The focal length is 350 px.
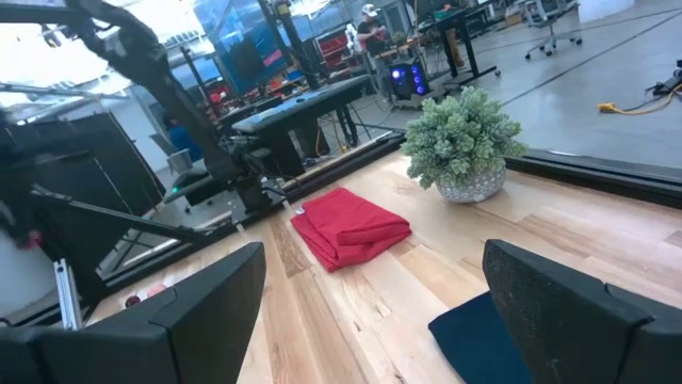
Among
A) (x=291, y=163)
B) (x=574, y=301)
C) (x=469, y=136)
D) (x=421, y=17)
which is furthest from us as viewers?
(x=421, y=17)

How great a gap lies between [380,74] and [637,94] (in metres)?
2.580

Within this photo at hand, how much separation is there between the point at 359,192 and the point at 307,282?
25.3 cm

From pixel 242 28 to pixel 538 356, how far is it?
1249 mm

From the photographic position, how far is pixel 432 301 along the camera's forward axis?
0.341 m

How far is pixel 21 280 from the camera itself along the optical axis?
3.147 meters

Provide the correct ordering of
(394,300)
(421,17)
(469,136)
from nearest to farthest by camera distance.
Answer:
(394,300)
(469,136)
(421,17)

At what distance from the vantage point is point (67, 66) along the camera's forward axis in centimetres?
391.1

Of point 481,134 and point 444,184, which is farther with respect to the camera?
point 444,184

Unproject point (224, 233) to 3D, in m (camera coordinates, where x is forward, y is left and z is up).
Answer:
(0.742, 0.252, -0.085)

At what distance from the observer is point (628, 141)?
199.8 cm

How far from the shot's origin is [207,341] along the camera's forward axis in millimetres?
70

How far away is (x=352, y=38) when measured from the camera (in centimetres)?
413.2

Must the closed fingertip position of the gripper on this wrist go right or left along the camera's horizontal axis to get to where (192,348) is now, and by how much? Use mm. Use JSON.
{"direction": "left", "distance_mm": 39}

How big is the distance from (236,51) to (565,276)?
1378 mm

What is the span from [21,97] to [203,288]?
5175 millimetres

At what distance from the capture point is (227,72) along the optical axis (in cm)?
145.9

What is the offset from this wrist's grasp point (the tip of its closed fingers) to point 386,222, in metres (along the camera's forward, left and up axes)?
(0.361, -0.050, -0.021)

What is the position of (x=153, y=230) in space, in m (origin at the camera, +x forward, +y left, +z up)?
(0.703, 0.384, -0.076)

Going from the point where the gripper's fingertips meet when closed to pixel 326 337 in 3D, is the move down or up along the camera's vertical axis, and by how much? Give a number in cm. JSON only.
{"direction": "down", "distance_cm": 12.9}

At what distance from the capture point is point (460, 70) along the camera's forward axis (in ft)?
14.995

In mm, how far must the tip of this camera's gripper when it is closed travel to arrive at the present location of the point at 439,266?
297

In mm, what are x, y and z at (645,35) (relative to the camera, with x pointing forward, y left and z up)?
(3618, -3202, 1663)

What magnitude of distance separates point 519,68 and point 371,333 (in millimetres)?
4855

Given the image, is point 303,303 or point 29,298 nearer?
point 303,303

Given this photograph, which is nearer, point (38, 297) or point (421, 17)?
point (38, 297)

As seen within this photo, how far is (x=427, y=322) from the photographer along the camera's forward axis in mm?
319
